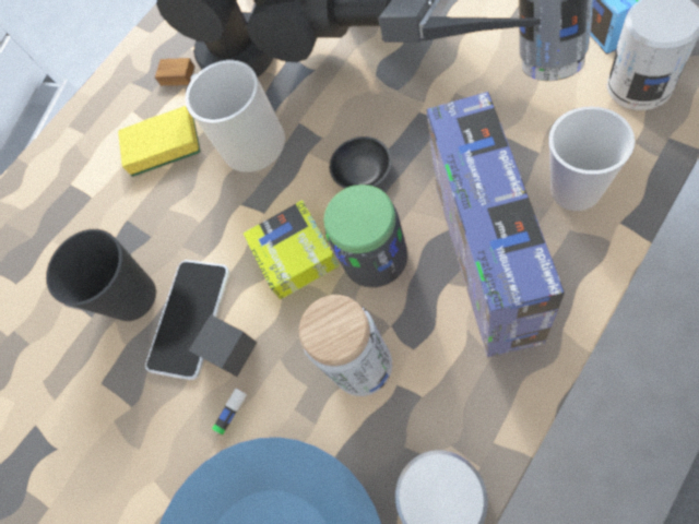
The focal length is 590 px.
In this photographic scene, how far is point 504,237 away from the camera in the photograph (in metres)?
0.499

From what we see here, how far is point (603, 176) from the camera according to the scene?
57.5 cm

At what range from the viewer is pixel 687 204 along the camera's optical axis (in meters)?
1.481

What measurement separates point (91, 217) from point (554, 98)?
2.051ft

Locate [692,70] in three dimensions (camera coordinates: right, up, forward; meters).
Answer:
(0.412, 0.230, 0.702)

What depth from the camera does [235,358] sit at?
25.33 inches

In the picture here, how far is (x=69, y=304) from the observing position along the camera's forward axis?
0.626m

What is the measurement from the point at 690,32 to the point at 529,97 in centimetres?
18.6

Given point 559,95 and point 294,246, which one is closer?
point 294,246

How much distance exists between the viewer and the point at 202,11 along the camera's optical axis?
2.340ft

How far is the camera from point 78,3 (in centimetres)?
226.7

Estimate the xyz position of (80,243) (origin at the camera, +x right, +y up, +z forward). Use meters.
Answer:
(-0.309, 0.021, 0.672)

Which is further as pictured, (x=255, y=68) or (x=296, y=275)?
(x=255, y=68)

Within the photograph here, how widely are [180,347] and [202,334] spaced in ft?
0.189

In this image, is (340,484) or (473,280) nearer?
(473,280)

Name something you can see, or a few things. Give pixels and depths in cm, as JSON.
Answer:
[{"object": "cube", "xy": [223, 345], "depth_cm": 63.4}, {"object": "bowl", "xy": [359, 163], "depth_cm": 74.0}, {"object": "box", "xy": [493, 226], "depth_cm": 50.5}, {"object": "can", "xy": [652, 52], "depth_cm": 60.9}]

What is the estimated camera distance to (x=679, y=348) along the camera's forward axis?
1.352m

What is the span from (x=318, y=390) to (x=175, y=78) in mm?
503
